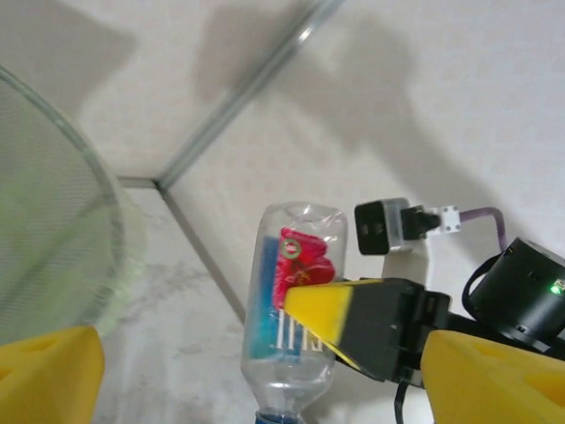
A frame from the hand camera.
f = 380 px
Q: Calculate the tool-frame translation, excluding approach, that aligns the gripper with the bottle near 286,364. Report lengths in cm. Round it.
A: 1 cm to the right, then 11 cm down
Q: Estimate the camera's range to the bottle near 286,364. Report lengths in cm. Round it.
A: 23 cm
